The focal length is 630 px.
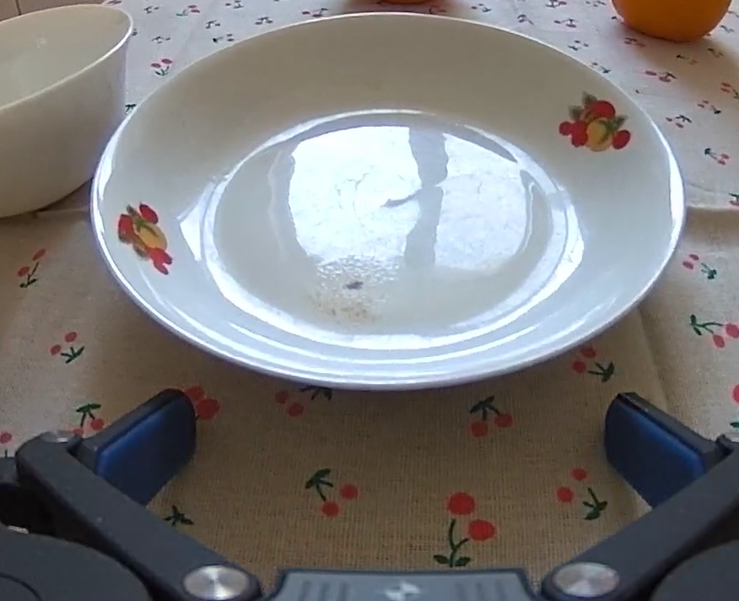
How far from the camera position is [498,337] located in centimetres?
16.3

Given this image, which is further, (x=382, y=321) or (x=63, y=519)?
(x=382, y=321)

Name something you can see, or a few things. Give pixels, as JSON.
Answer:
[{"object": "plain white bowl", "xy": [9, 103]}]

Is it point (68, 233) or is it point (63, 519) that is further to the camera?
point (68, 233)

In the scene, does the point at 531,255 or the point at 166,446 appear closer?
the point at 166,446

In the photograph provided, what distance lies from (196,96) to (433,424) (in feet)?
0.483

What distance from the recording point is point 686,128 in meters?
0.256

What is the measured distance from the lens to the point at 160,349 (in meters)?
0.176

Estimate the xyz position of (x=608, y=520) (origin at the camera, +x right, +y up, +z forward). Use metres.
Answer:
(0.056, -0.053, 0.135)

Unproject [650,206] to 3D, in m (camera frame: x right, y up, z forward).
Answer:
(0.085, 0.027, 0.175)

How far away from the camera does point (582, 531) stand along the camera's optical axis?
0.438 feet

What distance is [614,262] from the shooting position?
171 mm

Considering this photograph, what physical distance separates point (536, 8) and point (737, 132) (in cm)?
16.1

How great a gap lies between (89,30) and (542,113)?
192 millimetres

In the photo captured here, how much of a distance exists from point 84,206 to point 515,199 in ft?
0.520

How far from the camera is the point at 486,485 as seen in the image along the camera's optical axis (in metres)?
0.144

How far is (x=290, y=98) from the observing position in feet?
0.784

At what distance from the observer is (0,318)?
183 mm
